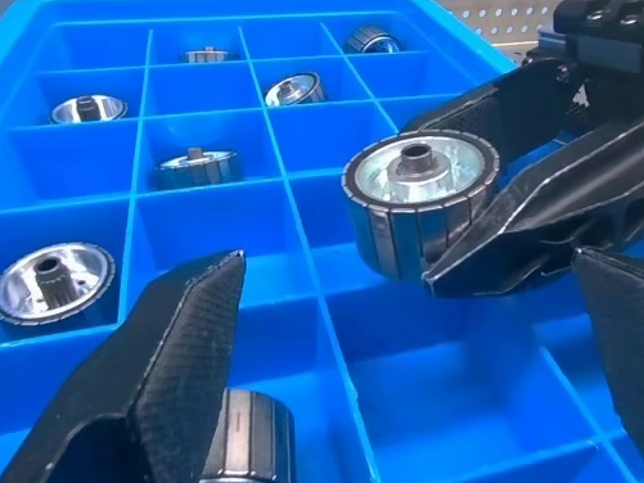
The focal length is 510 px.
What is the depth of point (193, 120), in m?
0.216
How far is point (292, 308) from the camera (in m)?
0.140
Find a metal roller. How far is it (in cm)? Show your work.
Location: (418, 185)
Edge pixels: (357, 246), (469, 134)
Span in pixels = √((469 − 357)² + (246 − 134)²) = 158 px
Physical span ≈ 4.1 cm
Distance = focal length × physical span / span in pixels = 510 × 4.1 / 158 = 13.2 cm
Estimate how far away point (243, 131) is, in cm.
22.1
